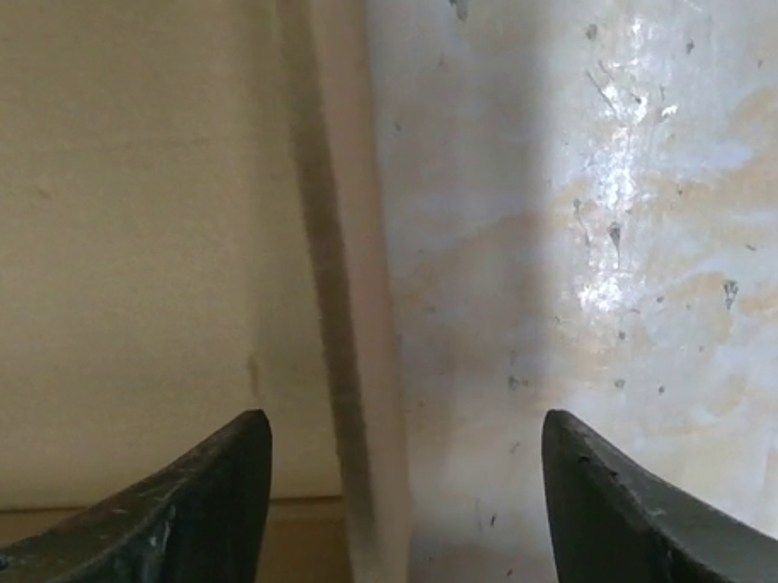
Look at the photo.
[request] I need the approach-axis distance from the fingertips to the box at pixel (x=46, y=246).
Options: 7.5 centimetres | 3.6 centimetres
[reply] 3.6 centimetres
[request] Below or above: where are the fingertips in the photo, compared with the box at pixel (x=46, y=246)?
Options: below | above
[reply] below
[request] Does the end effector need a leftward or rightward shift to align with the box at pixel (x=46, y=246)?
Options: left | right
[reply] left
